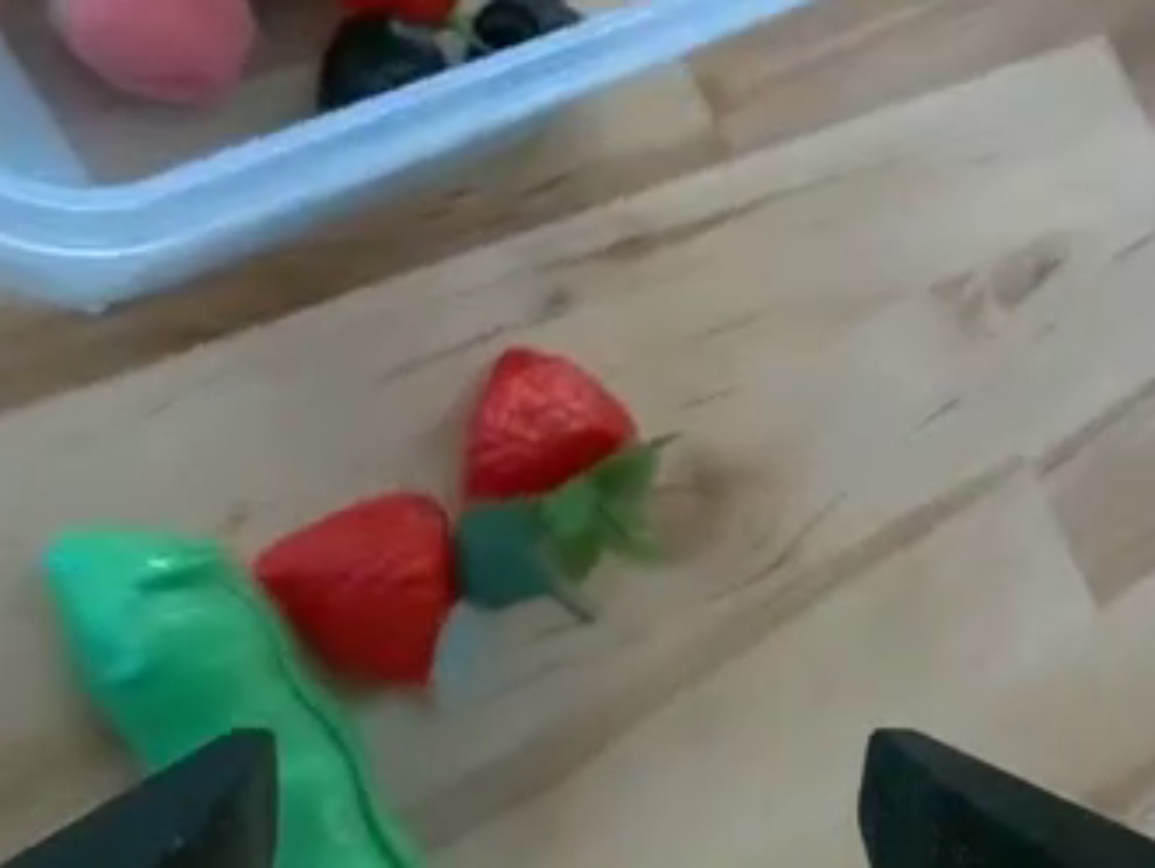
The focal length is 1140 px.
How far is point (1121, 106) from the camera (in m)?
0.324
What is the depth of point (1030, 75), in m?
0.310
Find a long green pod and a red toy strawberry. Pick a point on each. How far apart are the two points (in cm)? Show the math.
Long green pod: at (183, 652), depth ~ 16.6 cm
Red toy strawberry: at (355, 575), depth ~ 18.0 cm
Gap across the image ~ 2.6 cm
Depth gap = 18.0 - 16.6 = 1.4 cm
Distance = sqrt(gap across the image**2 + depth gap**2) = sqrt(2.6**2 + 1.4**2) = 3.0 cm
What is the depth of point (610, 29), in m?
0.162
